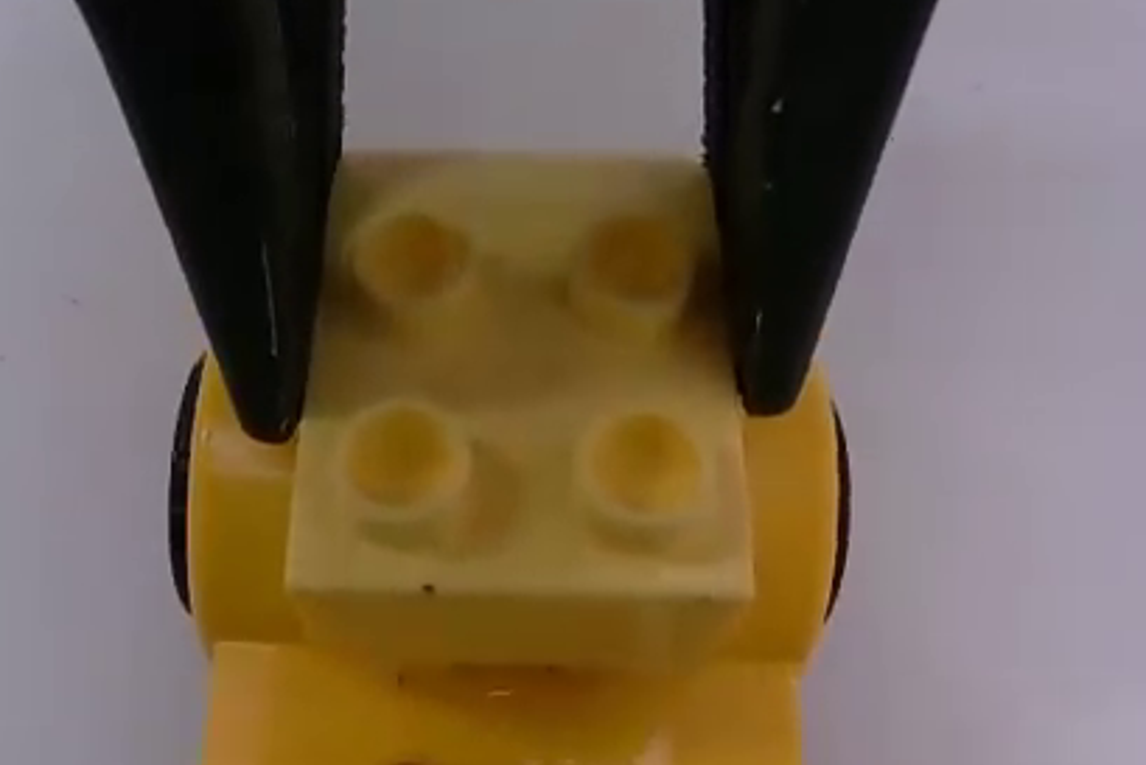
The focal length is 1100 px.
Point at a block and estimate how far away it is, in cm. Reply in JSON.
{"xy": [522, 491], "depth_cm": 7.9}
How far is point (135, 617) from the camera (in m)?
0.116
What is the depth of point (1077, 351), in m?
0.139
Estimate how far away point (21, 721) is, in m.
0.111
